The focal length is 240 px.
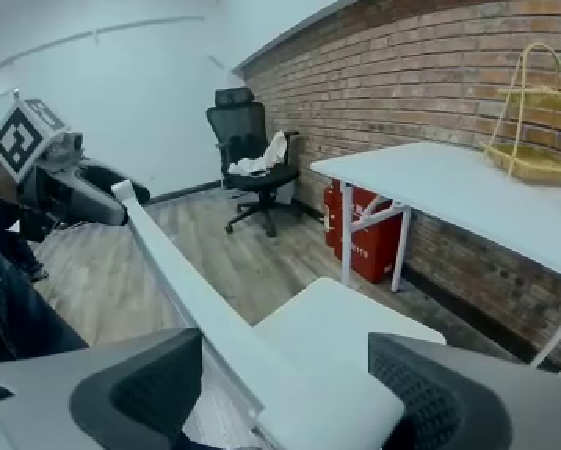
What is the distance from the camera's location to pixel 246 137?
195.5cm

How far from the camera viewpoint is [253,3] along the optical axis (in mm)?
1523

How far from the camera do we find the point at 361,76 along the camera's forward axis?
1.082 metres

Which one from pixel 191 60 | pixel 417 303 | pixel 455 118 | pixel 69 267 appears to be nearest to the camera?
pixel 455 118

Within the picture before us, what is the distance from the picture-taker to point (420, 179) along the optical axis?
1.575 feet

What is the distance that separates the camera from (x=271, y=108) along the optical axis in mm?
2128

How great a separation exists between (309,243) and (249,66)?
202.9cm

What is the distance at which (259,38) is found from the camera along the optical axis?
5.342 feet

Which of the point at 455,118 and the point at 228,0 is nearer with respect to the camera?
the point at 455,118

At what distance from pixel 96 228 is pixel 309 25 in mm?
2923

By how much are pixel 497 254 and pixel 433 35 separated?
0.895 m

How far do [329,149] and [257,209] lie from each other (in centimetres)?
79.3

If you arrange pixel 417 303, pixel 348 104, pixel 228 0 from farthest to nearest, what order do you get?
pixel 228 0 > pixel 348 104 > pixel 417 303

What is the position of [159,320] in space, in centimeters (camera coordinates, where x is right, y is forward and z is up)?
(-65.8, 116.4, -52.1)

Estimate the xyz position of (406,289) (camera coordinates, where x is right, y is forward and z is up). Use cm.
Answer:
(67.0, 115.6, -34.5)

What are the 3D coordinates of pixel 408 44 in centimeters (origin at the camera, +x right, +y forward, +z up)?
(54.2, 78.6, 76.4)

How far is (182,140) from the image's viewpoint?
2641 mm

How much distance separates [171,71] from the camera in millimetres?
2295

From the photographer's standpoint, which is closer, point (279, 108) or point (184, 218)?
point (279, 108)

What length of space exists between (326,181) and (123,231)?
82.21 inches

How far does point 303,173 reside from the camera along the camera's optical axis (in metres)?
1.958

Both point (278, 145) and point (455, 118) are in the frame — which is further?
point (278, 145)

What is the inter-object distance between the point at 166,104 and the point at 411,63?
256.4cm
